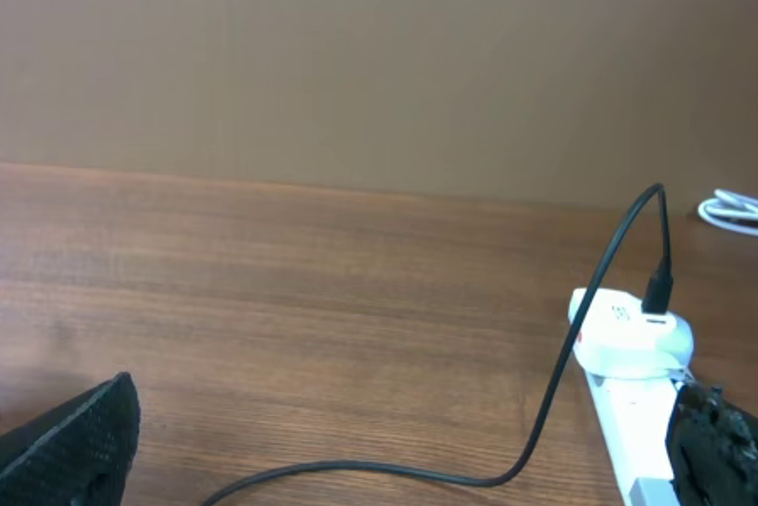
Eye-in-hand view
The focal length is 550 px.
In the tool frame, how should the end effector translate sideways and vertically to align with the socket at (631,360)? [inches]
Right 5.5 in, then down 6.1 in
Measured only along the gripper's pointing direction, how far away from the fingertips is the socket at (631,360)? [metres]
Roughly 0.199 m
